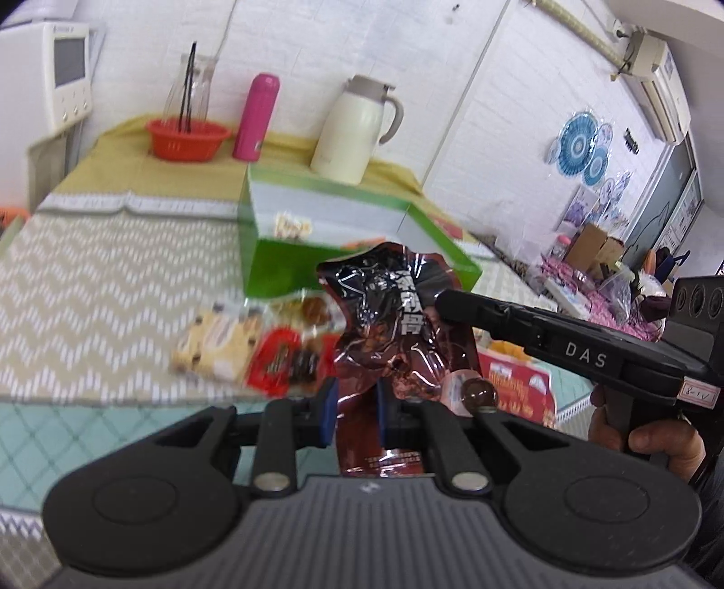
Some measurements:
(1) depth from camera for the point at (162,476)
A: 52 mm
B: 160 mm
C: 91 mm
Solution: A
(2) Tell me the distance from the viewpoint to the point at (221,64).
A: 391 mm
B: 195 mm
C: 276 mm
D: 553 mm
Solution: D
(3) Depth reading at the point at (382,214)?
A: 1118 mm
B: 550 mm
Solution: B
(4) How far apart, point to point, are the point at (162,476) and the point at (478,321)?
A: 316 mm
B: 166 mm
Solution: B
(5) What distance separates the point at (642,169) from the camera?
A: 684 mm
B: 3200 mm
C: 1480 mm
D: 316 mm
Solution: C
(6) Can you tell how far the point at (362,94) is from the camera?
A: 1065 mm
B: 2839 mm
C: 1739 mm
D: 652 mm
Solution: D
